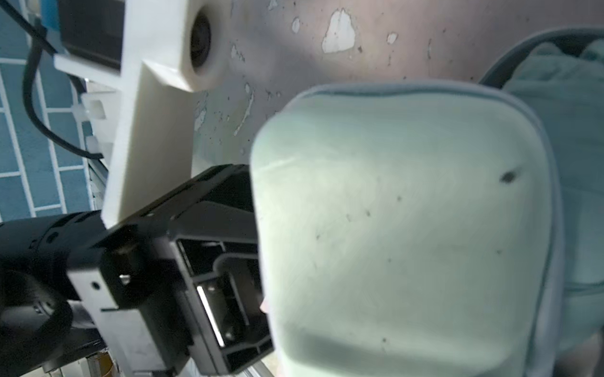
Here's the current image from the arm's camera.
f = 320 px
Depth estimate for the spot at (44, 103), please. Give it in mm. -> 546 mm
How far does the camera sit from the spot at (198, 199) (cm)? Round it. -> 14 cm
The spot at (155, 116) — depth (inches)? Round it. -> 5 in
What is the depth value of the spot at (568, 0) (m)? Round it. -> 0.10 m
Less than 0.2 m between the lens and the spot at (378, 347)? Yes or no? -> yes
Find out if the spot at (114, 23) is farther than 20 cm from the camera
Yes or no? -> no
